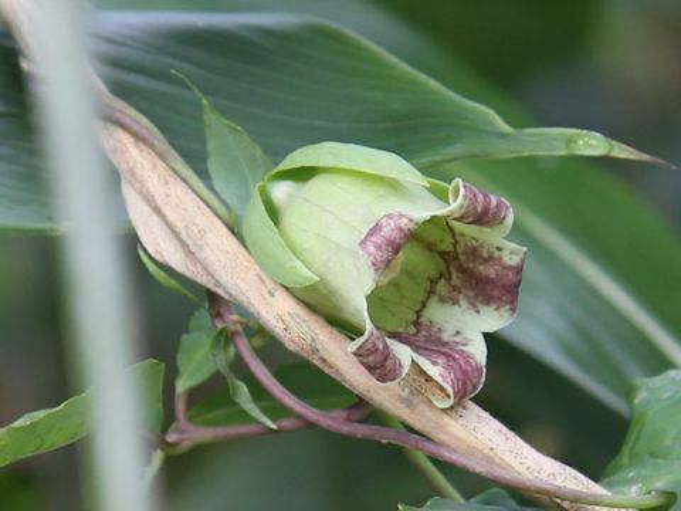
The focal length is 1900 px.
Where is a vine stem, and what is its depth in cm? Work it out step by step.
Location: (247, 430)
Endpoints: (163, 440), (371, 412)
Apparent size = √((371 − 163)² + (440 − 412)²) = 210 px
True size ≈ 2.2 cm
Distance from the camera = focal length × true size / apparent size = 1900 × 2.2 / 210 = 19.9 cm
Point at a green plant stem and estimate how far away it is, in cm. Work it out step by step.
Location: (424, 464)
Endpoints: (379, 412), (457, 501)
Apparent size = √((457 − 379)² + (501 − 412)²) = 118 px
True size ≈ 1.2 cm
Distance from the camera = focal length × true size / apparent size = 1900 × 1.2 / 118 = 19.3 cm
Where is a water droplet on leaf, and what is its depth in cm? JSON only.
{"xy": [588, 144], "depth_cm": 21.0}
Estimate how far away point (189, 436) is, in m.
0.201
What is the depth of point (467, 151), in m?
0.226
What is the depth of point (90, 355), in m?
0.116
